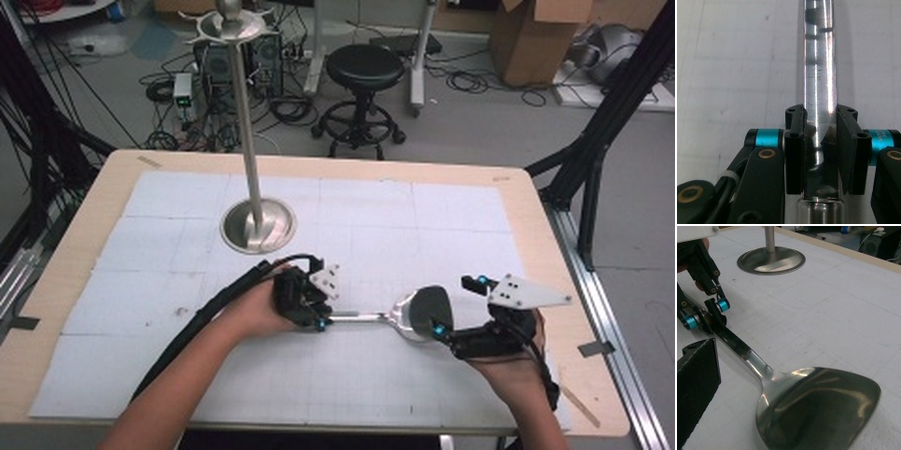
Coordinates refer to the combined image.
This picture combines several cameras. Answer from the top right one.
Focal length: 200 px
camera range to point 797,192: 75 mm
deeper of the polished shaft near 819,70 and point 732,77: Point 732,77
range to point 798,149: 70 mm
point 708,150 z-depth: 114 mm
point 717,42 camera distance: 129 mm
camera-to-point 848,24 distance: 123 mm
